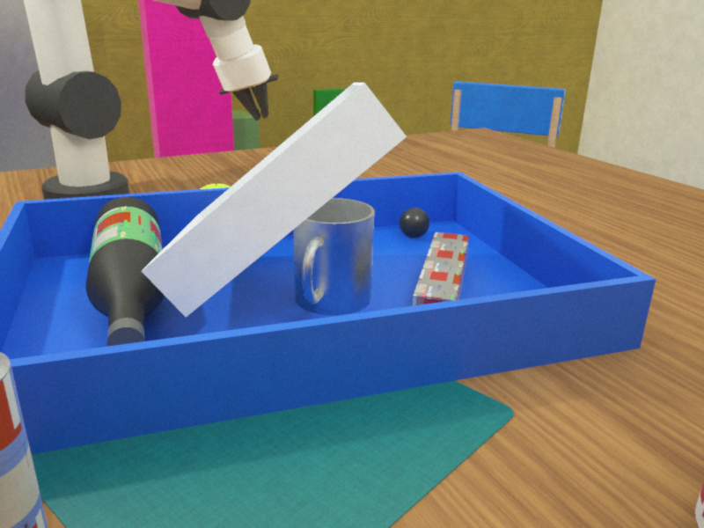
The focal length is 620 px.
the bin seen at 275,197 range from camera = 533 mm
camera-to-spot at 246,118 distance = 2417 mm
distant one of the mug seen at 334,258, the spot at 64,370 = the mug seen at 334,258
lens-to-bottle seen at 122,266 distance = 597 mm
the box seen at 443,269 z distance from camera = 683 mm
